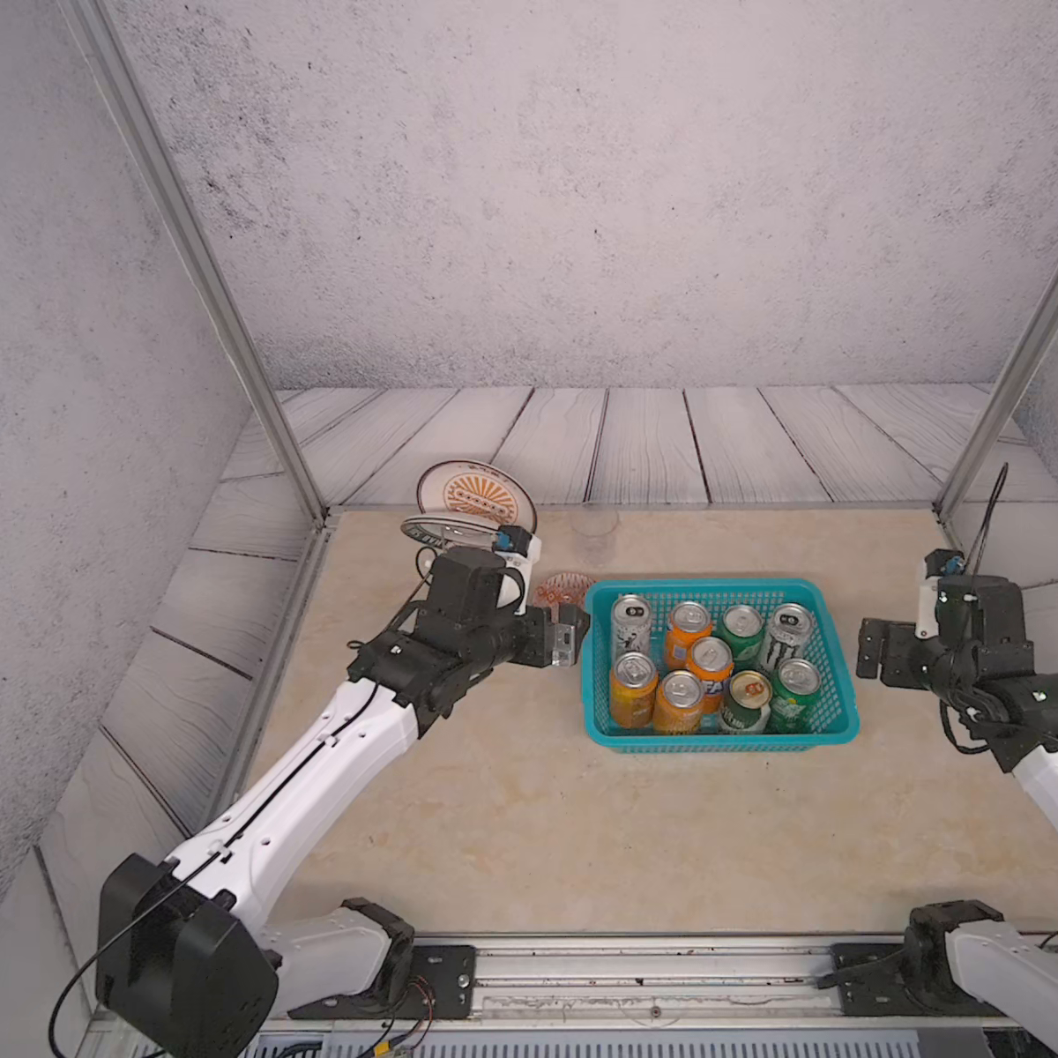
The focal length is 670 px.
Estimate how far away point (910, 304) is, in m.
0.972
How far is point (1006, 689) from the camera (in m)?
0.514
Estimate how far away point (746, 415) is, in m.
1.116
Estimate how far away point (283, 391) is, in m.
1.076
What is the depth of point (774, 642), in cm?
90.1
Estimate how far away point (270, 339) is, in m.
1.011
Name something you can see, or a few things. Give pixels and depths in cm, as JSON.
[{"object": "clear glass cup", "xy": [598, 525], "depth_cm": 112.6}]
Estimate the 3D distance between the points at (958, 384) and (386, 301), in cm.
90.1
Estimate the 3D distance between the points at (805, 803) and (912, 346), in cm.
69.6
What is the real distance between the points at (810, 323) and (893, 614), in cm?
48.0
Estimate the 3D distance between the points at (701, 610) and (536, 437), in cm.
42.8
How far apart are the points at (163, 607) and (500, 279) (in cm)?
62.1
